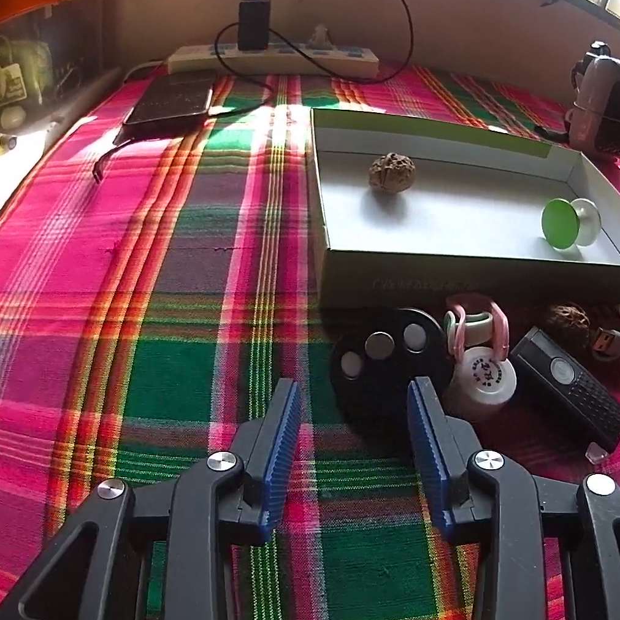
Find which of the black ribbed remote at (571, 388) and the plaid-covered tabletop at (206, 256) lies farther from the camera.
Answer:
the plaid-covered tabletop
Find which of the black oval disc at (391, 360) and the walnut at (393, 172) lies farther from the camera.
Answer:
the walnut
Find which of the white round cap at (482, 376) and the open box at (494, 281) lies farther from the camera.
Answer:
the open box
